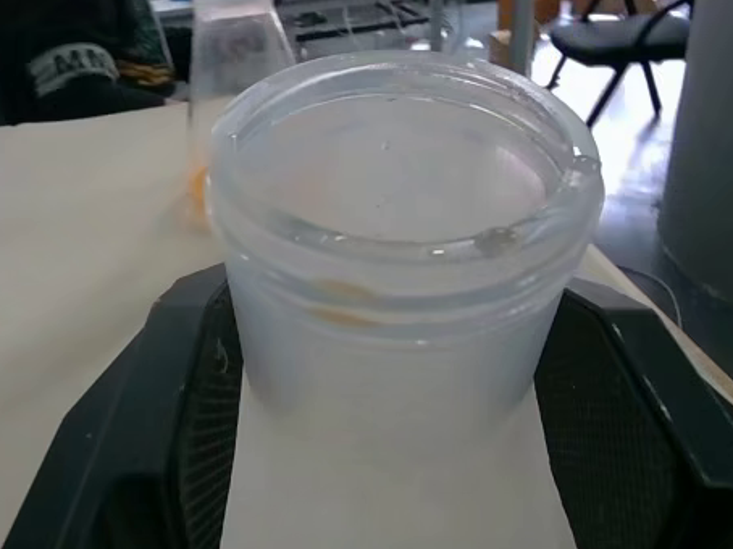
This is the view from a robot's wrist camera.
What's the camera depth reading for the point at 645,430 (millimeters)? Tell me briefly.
Roughly 66 millimeters from the viewpoint.
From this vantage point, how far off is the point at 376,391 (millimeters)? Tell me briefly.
It's 81 millimeters away.
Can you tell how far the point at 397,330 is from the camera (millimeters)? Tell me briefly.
The depth is 71 millimeters.
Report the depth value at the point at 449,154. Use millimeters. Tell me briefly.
About 90 millimeters.
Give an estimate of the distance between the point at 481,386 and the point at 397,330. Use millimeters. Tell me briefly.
Somewhere around 18 millimeters.
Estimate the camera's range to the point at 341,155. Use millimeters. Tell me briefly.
89 millimeters or so.
